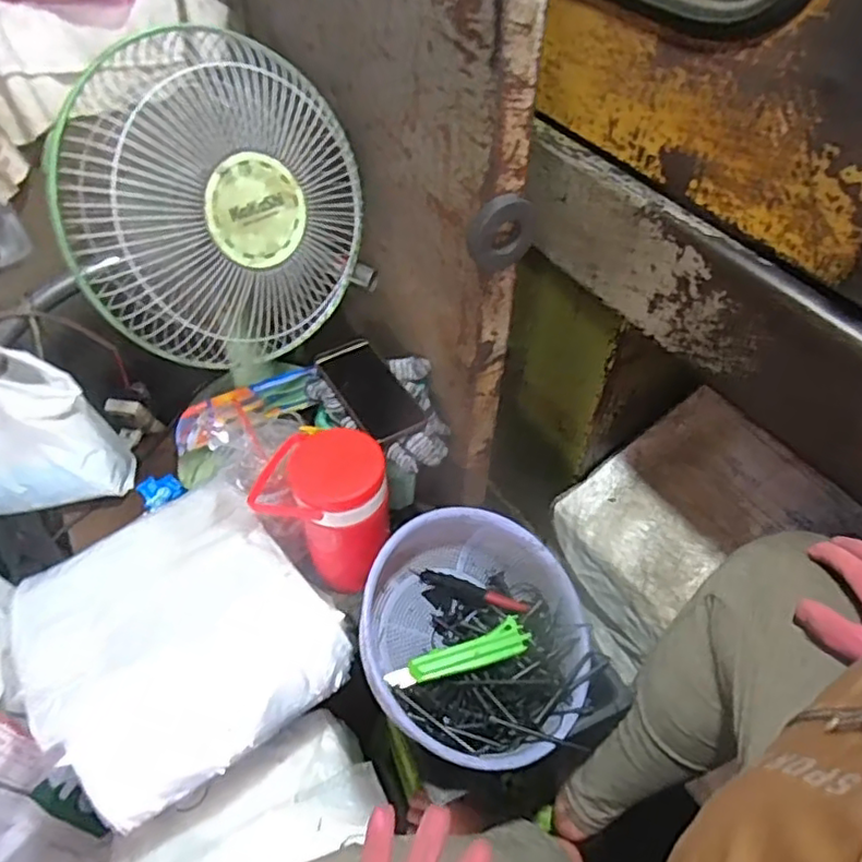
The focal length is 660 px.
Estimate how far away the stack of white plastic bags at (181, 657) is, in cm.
77.5
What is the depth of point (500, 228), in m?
0.598
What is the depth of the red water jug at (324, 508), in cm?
81.3
